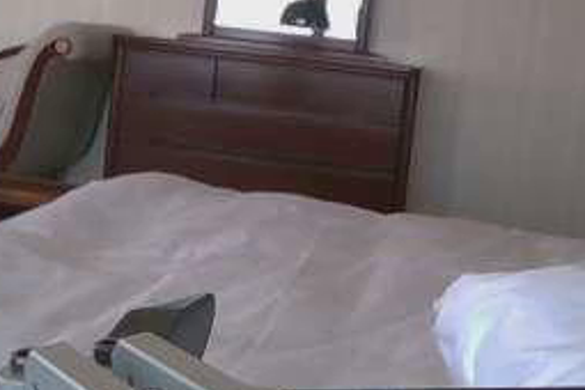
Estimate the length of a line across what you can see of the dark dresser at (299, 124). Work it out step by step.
Physical size ≈ 112.3 cm
Edge pixels: (111, 103), (412, 137)
Size in pixels = √((412 − 111)² + (137 − 103)²) = 303 px
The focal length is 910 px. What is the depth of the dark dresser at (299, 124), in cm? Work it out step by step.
Depth = focal length × physical size ÷ size in pixels = 910 × 112.3 ÷ 303 = 337.3 cm
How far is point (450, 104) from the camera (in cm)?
375.3
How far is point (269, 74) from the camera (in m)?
3.316
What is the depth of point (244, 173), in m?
3.335
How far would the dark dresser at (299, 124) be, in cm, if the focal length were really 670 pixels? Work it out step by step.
Depth = focal length × physical size ÷ size in pixels = 670 × 112.3 ÷ 303 = 248.3 cm
